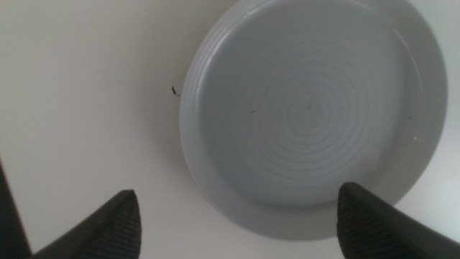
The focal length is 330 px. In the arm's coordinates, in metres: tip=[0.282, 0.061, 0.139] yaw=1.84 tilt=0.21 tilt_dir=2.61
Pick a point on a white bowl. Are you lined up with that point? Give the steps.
White bowl: pixel (315, 93)
Going straight down, the gripper lands at: (212, 139)
Error right in the image ≈ 0.073 m
Error up in the image ≈ 0.030 m
Image right, in the arm's axes = (cos(yaw), sin(yaw)) = (cos(1.84), sin(1.84)) = (-0.266, 0.964)
Image up, in the arm's axes = (-sin(yaw), cos(yaw)) = (-0.964, -0.266)
Move = error right × image right + error up × image up = 0.073 × (-0.266, 0.964) + 0.030 × (-0.964, -0.266) = (-0.048, 0.062) m
Goal = tip + move = (0.282, 0.061) + (-0.048, 0.062) = (0.234, 0.123) m
Distance to move = √((-0.048)² + 0.062²) = 0.078 m
Lined up (within 0.02 m)? 0.078 ≥ 0.02, so no
